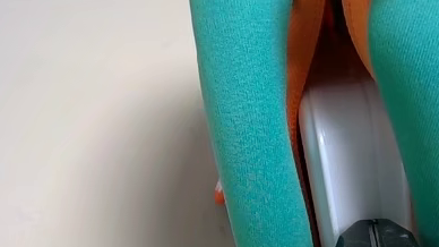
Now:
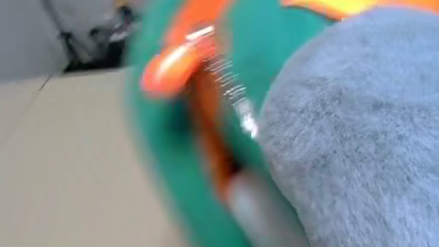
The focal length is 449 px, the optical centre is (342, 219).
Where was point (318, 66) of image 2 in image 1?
moved
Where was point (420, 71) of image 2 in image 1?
out of view
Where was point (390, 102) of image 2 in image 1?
out of view
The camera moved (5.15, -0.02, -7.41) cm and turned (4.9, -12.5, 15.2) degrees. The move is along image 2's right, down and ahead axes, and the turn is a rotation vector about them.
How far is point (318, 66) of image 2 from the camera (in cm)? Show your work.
In image 1: it moved, so can't triangulate
Depth ≈ 11.4 cm
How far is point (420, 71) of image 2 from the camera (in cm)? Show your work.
In image 1: out of view, so can't triangulate
Depth ≈ 10.7 cm
